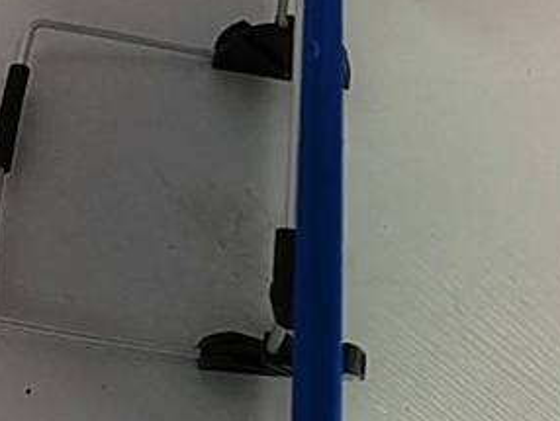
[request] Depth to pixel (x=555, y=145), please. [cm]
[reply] 39.2 cm
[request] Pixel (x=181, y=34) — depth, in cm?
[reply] 35.1 cm
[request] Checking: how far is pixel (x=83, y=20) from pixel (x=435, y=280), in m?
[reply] 0.232 m
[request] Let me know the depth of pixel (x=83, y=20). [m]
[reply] 0.340 m
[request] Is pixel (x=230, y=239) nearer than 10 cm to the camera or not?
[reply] nope
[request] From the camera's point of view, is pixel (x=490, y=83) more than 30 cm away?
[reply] yep
